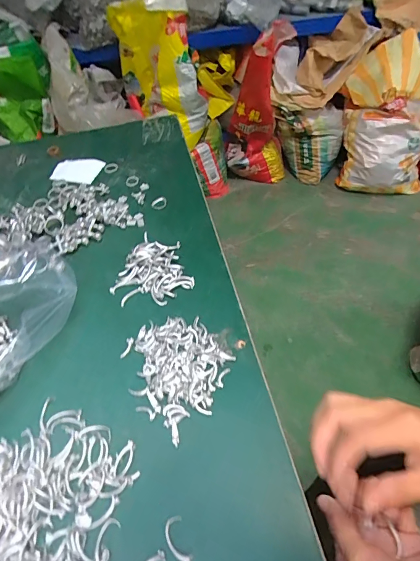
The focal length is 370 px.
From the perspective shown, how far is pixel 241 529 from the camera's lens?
0.900 ft

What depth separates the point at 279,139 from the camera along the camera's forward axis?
1665 mm

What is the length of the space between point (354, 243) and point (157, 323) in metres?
1.249

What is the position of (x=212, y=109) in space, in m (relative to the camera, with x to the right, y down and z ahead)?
(0.013, -0.770, 1.630)

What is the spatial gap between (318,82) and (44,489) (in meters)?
1.683

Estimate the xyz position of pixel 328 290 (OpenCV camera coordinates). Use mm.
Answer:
(416, 34, 1289)

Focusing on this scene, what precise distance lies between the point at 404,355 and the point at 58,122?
1409 mm

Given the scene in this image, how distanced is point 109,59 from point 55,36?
25.7 centimetres

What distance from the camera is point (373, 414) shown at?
268 millimetres

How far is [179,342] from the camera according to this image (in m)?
0.366

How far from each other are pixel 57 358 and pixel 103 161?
336mm

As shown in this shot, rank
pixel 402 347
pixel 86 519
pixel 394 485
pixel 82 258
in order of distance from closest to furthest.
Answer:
pixel 394 485, pixel 86 519, pixel 82 258, pixel 402 347

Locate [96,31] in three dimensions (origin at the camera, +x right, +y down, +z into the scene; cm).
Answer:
(-41.7, -91.4, 131.5)

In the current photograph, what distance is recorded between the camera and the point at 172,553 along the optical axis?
26.5cm

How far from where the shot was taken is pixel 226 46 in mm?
1475

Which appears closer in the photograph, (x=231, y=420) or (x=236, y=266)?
(x=231, y=420)

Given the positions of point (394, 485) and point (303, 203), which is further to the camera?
point (303, 203)

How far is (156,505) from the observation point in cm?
28.4

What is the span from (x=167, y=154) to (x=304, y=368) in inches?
32.71

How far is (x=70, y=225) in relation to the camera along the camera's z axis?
47.1 cm

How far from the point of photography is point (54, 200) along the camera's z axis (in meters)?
0.511

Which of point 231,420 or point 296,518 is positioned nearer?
point 296,518

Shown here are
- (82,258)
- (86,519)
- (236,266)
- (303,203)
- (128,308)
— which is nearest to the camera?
(86,519)
